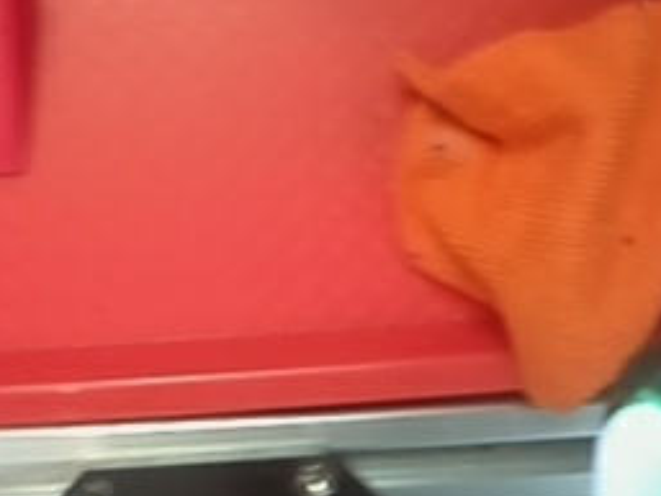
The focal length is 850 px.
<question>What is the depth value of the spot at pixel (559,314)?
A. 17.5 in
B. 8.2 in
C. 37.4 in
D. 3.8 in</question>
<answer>B. 8.2 in</answer>
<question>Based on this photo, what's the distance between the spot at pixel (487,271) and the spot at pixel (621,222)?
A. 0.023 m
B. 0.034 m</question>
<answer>B. 0.034 m</answer>
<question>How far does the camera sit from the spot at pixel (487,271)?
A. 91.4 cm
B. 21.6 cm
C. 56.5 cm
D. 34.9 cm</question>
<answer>B. 21.6 cm</answer>
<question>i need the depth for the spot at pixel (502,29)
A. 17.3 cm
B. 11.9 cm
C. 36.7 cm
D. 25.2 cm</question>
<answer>D. 25.2 cm</answer>
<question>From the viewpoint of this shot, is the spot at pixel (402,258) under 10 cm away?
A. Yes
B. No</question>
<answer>B. No</answer>
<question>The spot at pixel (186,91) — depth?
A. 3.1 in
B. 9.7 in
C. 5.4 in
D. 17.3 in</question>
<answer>B. 9.7 in</answer>
